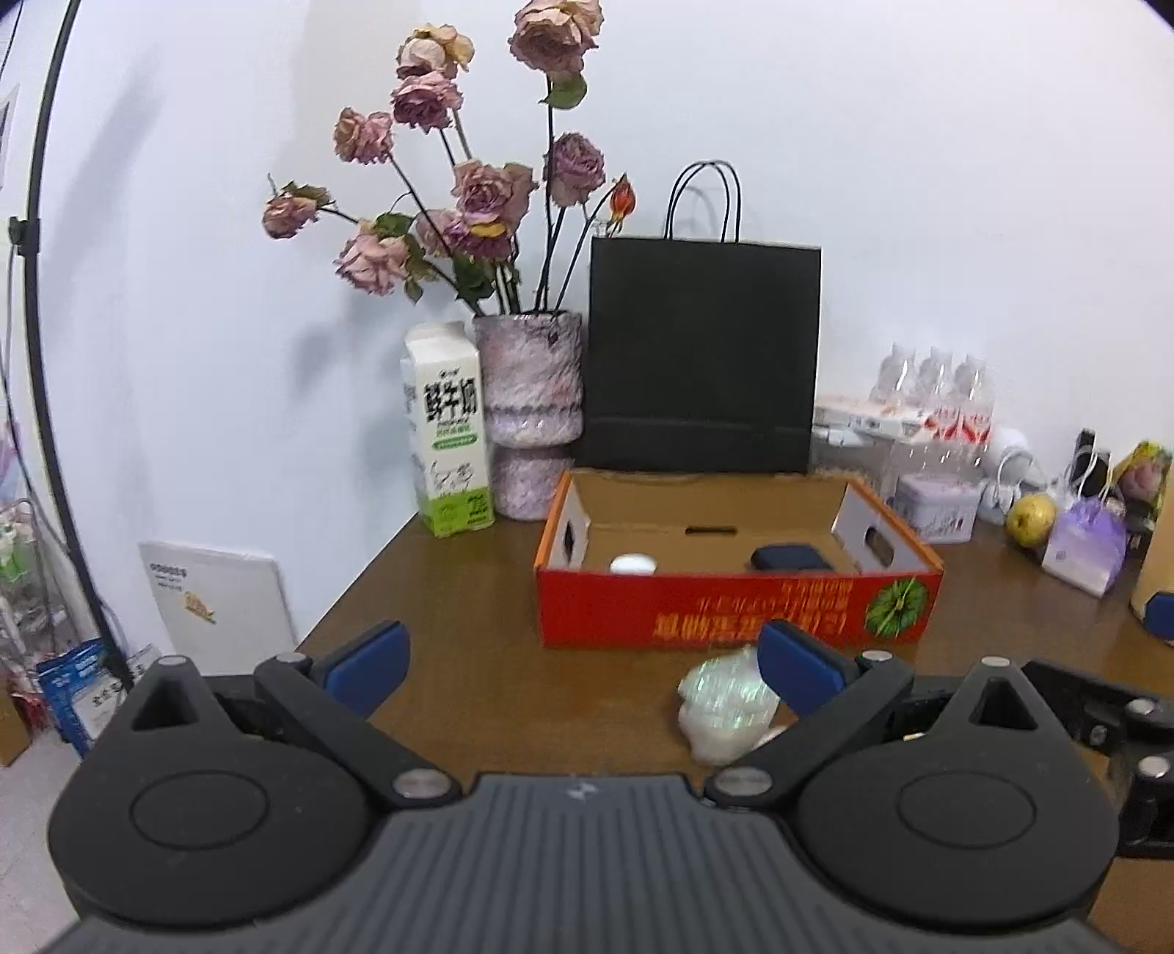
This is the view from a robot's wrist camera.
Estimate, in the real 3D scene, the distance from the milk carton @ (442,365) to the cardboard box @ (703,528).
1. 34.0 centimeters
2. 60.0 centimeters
1. 34.0 centimeters
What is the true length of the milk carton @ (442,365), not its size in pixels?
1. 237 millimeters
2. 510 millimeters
1. 237 millimeters
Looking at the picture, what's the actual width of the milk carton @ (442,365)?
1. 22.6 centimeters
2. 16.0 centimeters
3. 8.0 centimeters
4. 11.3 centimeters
3. 8.0 centimeters
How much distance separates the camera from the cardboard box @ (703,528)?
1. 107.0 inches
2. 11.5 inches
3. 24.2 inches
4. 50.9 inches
3. 24.2 inches
